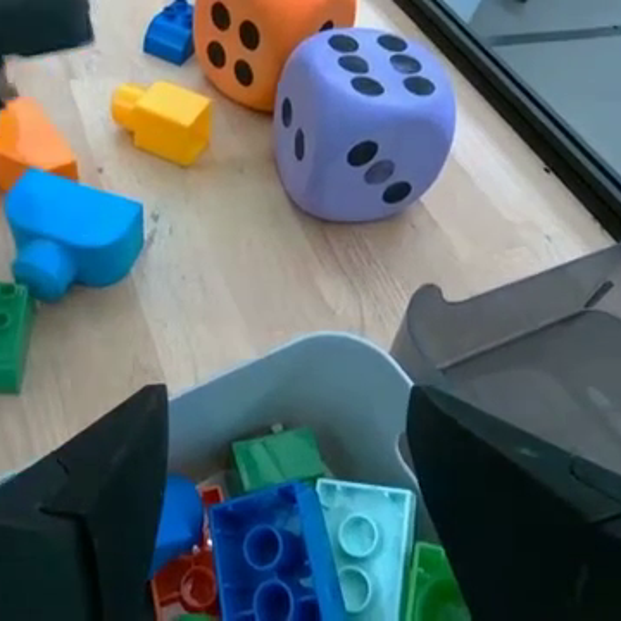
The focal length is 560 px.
Input: In top-left-origin pixel coordinates, is the y of the yellow block located at 161,111 minus the y of the blue block located at 273,554 positive or negative?
Output: negative
Input: For someone opposite the camera, to bring the blue block located at 273,554 closer to the yellow block located at 161,111, should I say move it to your left or right?
Output: right
Input: Would sliding the yellow block located at 161,111 leftward in the image start closing the horizontal gap to the orange block located at 26,140?
Output: yes
Input: Looking at a transparency of this image from the side where it reads correctly, is the orange block located at 26,140 to the left or right?
Output: left
Input: If depth is the z coordinate along the optical axis, pointing away from the lens, is the depth of the yellow block located at 161,111 lower than that of the blue block located at 273,554?
Output: no
